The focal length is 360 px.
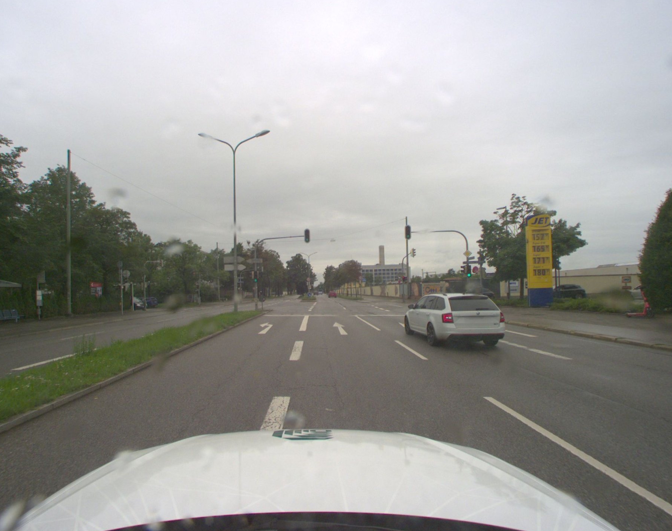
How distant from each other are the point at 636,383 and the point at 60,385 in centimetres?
895

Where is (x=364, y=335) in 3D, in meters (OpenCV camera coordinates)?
(0.89, 2.39, 12.54)

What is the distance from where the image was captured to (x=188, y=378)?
19.9ft

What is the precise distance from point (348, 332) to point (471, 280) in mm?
34618

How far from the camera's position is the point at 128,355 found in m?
7.12

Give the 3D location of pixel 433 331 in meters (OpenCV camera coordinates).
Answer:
(2.60, 1.81, 10.14)

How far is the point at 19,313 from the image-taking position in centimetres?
2029

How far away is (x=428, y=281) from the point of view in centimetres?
4509

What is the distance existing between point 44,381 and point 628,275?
21.3 meters

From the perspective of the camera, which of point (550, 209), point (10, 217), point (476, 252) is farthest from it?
point (550, 209)

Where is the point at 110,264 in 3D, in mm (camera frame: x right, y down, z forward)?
(-20673, -156, 30985)

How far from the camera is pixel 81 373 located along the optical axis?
5396 millimetres

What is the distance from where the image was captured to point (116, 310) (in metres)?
31.6

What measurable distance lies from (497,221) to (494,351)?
23125 millimetres

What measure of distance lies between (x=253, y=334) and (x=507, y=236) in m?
22.7

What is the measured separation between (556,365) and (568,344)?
129 inches

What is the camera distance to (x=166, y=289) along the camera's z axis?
2530 inches

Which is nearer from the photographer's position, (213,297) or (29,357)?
(29,357)

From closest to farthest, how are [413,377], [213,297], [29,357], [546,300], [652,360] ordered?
[413,377] → [652,360] → [29,357] → [546,300] → [213,297]

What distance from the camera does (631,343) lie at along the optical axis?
10653 millimetres

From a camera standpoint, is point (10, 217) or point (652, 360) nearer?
point (652, 360)

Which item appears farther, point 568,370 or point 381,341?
point 381,341

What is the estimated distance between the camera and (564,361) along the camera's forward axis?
801 cm
